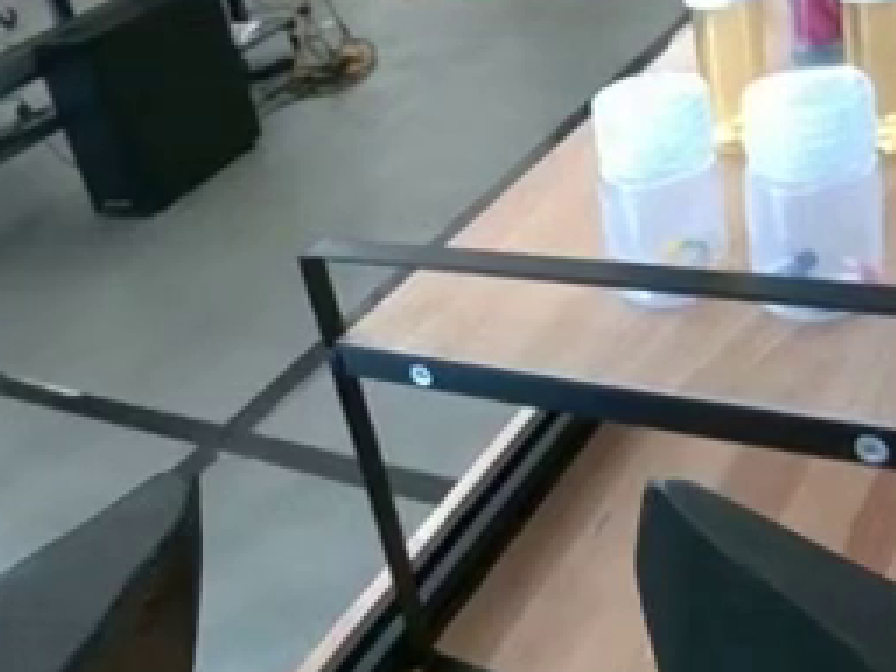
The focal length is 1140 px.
Query: how wide would u say the white cap at column 810, row 103 is
Result: Around 32 millimeters
Query: How much distance separates the camera from the white cap at column 810, row 103?
Result: Around 283 millimeters
